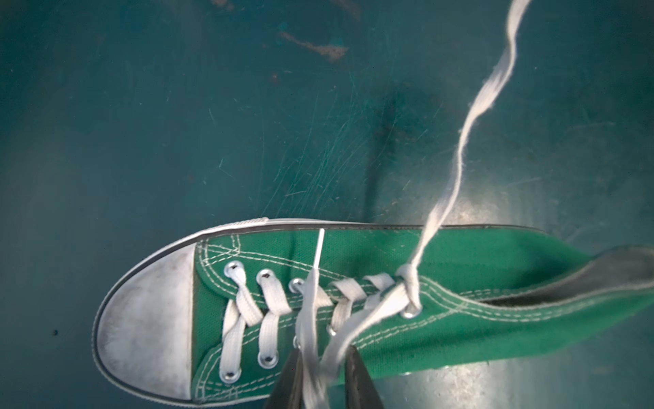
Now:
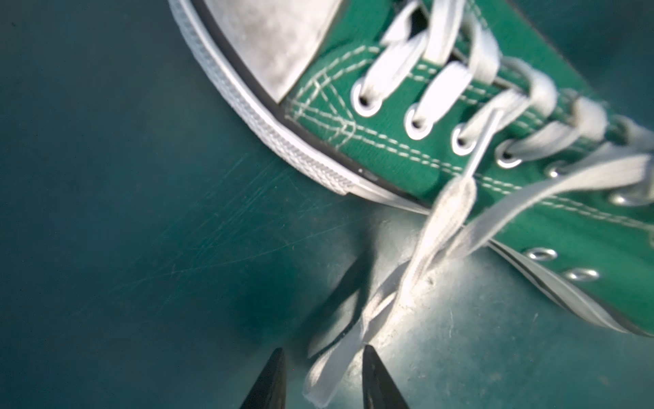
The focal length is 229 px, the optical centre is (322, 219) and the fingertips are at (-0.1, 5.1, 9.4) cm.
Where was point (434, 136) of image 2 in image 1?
[284, 358]
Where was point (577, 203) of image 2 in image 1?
[394, 327]
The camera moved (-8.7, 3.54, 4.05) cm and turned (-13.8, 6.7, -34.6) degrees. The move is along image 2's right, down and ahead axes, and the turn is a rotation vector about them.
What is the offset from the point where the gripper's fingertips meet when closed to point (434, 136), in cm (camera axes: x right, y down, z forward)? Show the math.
In image 1: (284, 358)
Lens distortion: small
Without the rotation = (284, 358) rotated by (13.8, -6.7, 34.6) degrees = (208, 248)
Parallax in x = 208 - 434 = -226 px
Pixels from centre = 208 - 322 = -114 px
Depth = (focal length * move right - pixels from centre * move ahead) / parallax = (229 * (-8.7) - (-114) * 4.05) / (-226) = (-1992.3 - (-461.7)) / (-226) = -1530.6 / (-226) = 6.8 cm
Right of the camera ≈ 3.3 cm
Down from the camera ≈ -2.3 cm
From the fingertips = (right, down, depth) - fingertips = (3.3, -2.3, 6.8) - (-0.1, 5.1, 9.4) = (3.4, -7.4, -2.6) cm
Between the fingers? no
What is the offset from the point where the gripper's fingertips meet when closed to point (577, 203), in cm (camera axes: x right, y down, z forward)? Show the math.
In image 1: (394, 327)
Lens distortion: small
Without the rotation = (394, 327) rotated by (13.8, -6.7, 34.6) degrees = (311, 279)
Parallax in x = 311 - 577 = -266 px
Pixels from centre = 311 - 322 = -11 px
Depth = (focal length * move right - pixels from centre * move ahead) / parallax = (229 * (-8.7) - (-11) * 4.05) / (-266) = (-1992.3 - (-44.55)) / (-266) = -1947.75 / (-266) = 7.3 cm
Right of the camera = (x - centre x) * depth / focal length = (577 - 322) * 7.3 / 229 = 8.1 cm
Down from the camera = (y - centre y) * depth / focal length = (203 - 219) * 7.3 / 229 = -0.5 cm
From the fingertips = (right, down, depth) - fingertips = (8.1, -0.5, 7.3) - (-0.1, 5.1, 9.4) = (8.2, -5.6, -2.1) cm
Between the fingers? no
